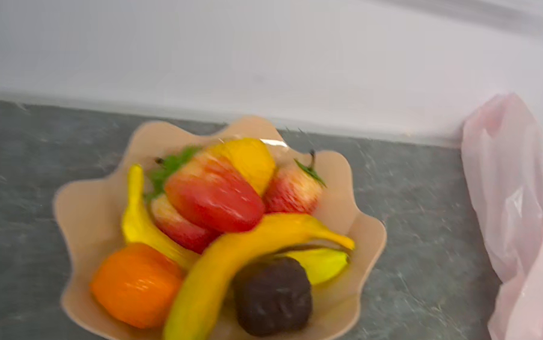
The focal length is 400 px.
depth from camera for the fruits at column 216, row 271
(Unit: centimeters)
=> Approximately 32.0cm
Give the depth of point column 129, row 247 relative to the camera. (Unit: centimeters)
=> Approximately 33.2cm
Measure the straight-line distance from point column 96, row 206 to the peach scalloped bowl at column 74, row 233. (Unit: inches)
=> Approximately 1.3in
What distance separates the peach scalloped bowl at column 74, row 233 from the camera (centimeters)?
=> Approximately 35.6cm
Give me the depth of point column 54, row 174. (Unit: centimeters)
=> Approximately 46.7cm
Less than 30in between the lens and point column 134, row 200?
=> Yes
